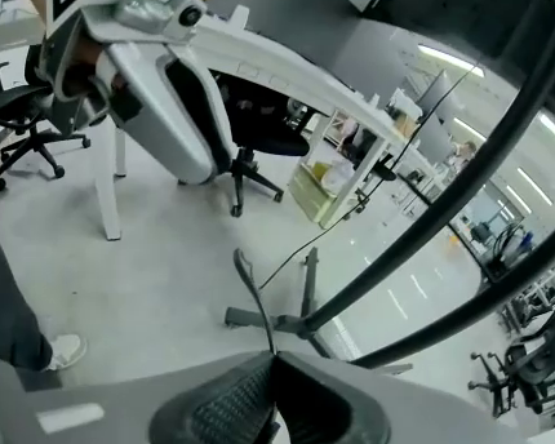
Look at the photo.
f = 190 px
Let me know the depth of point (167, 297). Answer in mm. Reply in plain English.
From the lens, point (167, 297) is about 552 mm away.
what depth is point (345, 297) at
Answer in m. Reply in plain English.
The z-distance from the camera to point (345, 297) is 0.463 m.
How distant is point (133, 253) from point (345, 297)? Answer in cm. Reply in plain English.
Measured point to point, point (345, 297) and point (133, 253) are 72.4 cm apart.
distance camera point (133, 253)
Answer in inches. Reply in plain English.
The depth of point (133, 253) is 23.9 in.
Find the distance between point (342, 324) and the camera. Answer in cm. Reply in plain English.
The range from the camera to point (342, 324) is 77.6 cm.
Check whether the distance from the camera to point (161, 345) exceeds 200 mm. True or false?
True.
